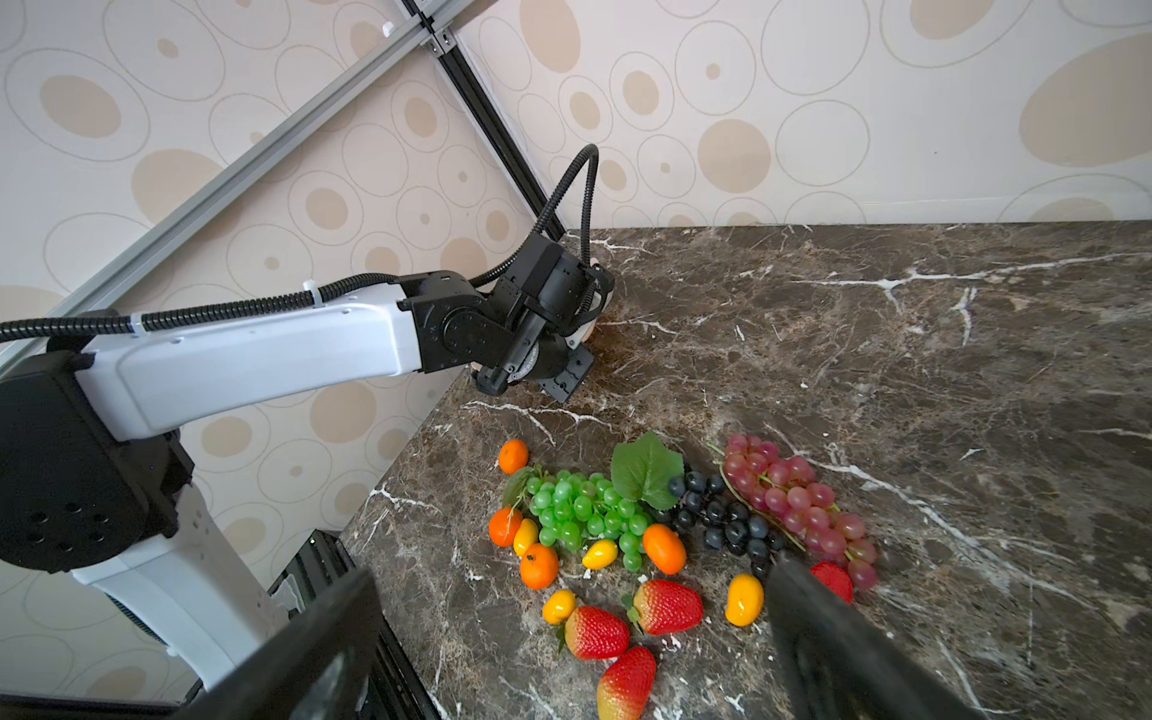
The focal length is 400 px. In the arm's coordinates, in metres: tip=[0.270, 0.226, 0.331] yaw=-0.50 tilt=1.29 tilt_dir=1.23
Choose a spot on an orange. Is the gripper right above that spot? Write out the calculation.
Orange: at (537, 566)
Where the gripper would land: below the picture
Error right in the picture ≈ -0.199 m
Error up in the picture ≈ 0.127 m
Picture right, in the arm's axes = (cos(yaw), sin(yaw)) = (cos(-0.50), sin(-0.50)) = (0.878, -0.479)
Picture up, in the arm's axes = (-sin(yaw), cos(yaw)) = (0.479, 0.878)
Move = error right × picture right + error up × picture up = -0.199 × (0.878, -0.479) + 0.127 × (0.479, 0.878) = (-0.114, 0.207) m
New position = tip + move = (0.270, 0.226) + (-0.114, 0.207) = (0.156, 0.433) m
Length of the move = √((-0.114)² + 0.207²) = 0.236 m
Lined up (within 0.02 m)? 0.236 ≥ 0.02, so no
